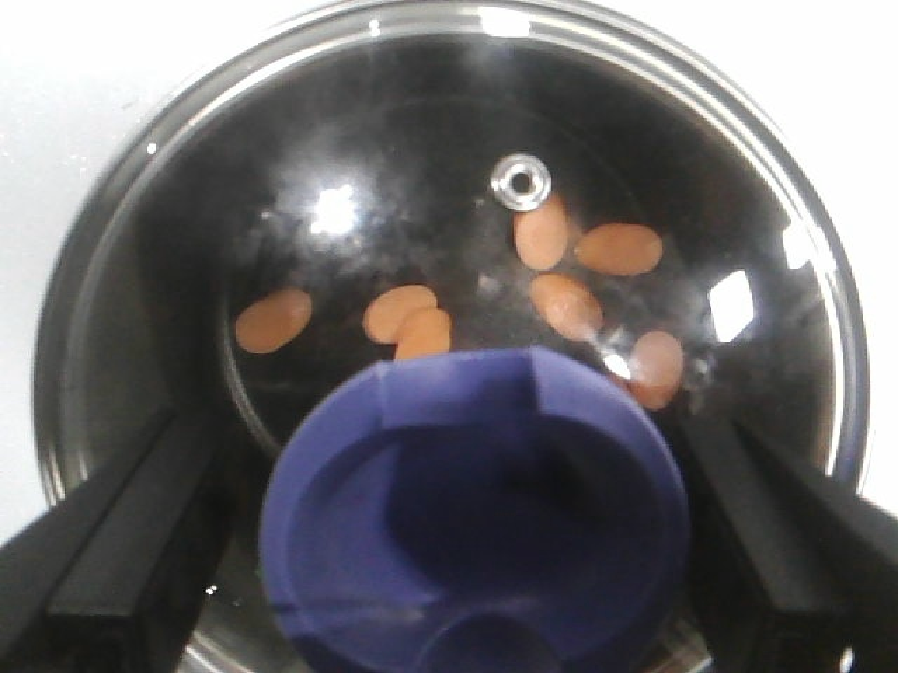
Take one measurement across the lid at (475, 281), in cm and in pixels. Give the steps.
True span ≈ 17.3 cm
Opposite edges: (37, 429), (800, 173)
Span in the image = √((800 − 37)² + (429 − 173)²) = 805 px
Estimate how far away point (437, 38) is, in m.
0.14
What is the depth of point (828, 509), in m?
0.09
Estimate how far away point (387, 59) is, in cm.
15.6
